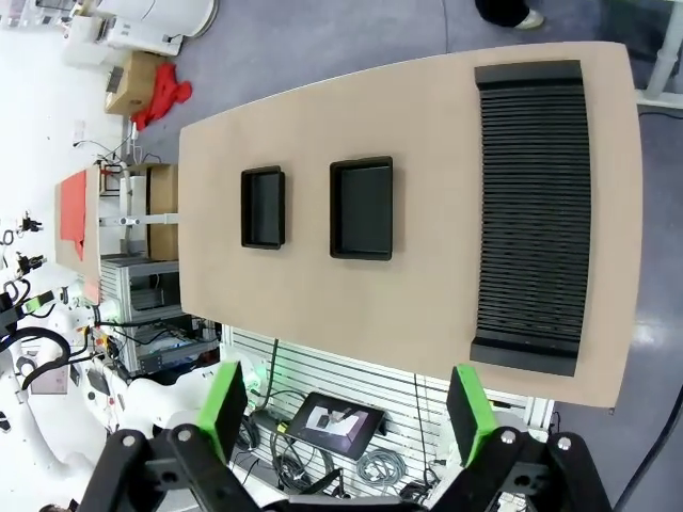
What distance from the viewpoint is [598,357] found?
499 millimetres

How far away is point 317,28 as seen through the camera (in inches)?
70.70

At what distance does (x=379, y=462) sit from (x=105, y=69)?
12.858 feet

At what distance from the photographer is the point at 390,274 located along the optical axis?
72.1 centimetres

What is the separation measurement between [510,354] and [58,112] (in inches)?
150.00

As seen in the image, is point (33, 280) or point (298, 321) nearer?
point (298, 321)

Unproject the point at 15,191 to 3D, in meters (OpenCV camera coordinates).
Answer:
(-2.798, -0.643, 2.364)

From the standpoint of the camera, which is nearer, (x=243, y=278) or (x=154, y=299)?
(x=243, y=278)

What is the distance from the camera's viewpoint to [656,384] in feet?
3.48

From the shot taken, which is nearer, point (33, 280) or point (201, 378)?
point (201, 378)

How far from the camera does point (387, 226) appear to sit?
710 millimetres

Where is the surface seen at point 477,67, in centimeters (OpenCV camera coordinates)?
(22.0, -32.2, 53.4)

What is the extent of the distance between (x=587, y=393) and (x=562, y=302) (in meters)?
0.17

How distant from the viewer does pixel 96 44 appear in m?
2.31

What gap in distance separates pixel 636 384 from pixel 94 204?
259.0cm

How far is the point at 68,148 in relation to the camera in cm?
274.0

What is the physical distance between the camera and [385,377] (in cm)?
90.0

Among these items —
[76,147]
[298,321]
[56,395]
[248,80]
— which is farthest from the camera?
[76,147]

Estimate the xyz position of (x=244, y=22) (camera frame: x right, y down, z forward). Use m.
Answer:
(-0.647, -1.630, 2.137)

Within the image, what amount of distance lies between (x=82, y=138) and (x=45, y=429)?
2655 mm

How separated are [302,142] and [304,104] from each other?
9.1cm

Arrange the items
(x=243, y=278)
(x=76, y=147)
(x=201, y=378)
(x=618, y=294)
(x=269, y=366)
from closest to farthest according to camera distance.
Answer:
(x=618, y=294) → (x=243, y=278) → (x=201, y=378) → (x=269, y=366) → (x=76, y=147)

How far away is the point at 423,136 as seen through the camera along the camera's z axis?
65.1cm
